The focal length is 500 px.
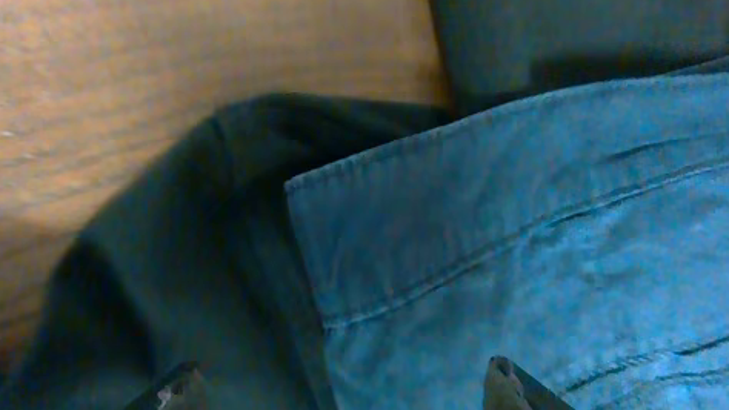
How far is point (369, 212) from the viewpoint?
0.137 metres

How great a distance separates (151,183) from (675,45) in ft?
0.660

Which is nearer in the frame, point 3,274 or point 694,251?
point 3,274

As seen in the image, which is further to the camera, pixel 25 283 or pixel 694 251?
pixel 694 251

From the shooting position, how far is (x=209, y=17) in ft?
0.474

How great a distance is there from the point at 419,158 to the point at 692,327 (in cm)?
11.1

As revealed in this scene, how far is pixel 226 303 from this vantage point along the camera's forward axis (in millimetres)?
141

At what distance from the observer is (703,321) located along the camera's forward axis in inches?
6.65

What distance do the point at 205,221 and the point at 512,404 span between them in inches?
3.78

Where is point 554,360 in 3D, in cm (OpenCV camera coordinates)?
(5.9, 4.8, 15.6)

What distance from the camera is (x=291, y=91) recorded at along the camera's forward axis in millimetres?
152

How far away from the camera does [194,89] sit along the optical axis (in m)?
0.142

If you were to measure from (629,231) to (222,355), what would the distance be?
0.130 metres

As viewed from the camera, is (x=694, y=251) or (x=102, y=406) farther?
(x=694, y=251)

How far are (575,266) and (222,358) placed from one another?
0.110 meters

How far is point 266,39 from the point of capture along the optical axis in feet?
0.493

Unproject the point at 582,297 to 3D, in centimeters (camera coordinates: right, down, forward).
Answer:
(6.8, 2.9, 15.9)

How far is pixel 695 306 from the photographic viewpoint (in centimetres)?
16.8

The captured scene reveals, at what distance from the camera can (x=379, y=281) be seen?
137 millimetres

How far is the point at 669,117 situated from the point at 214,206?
147mm

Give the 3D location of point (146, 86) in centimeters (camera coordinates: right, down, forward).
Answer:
(-6.1, -3.3, 13.8)
